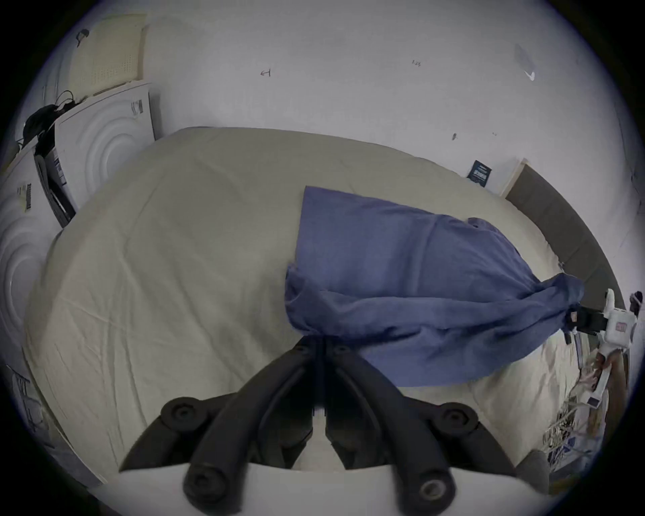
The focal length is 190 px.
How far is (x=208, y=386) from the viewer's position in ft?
0.441

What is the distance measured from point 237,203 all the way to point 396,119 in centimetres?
85.1

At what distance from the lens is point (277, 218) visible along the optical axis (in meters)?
0.293

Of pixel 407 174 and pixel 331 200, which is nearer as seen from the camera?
pixel 331 200

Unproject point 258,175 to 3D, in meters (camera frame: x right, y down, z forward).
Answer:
(-0.138, -0.180, 0.373)

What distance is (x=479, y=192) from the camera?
2.302ft

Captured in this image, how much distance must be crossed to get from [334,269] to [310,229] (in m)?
0.077

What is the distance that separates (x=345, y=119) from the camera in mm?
723

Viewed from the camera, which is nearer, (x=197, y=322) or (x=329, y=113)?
(x=197, y=322)

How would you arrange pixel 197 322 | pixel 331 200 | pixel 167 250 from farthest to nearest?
pixel 331 200 > pixel 167 250 > pixel 197 322

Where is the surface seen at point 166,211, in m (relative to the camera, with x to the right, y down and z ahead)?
(-0.285, -0.087, 0.266)

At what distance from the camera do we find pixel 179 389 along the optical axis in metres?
0.123

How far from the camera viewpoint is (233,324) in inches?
7.11

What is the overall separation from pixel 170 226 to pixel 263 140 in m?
0.466

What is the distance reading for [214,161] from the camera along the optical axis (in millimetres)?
404

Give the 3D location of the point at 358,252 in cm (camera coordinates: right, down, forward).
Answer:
(5.1, -0.9, 26.7)

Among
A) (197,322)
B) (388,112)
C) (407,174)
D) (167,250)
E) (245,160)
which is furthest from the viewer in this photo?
(388,112)

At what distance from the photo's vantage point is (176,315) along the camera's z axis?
0.170 meters

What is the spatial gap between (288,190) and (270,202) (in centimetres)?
5.4

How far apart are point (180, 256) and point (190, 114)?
0.961 metres

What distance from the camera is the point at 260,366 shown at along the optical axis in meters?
0.160

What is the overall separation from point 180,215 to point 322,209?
249mm

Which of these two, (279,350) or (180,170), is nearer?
(279,350)
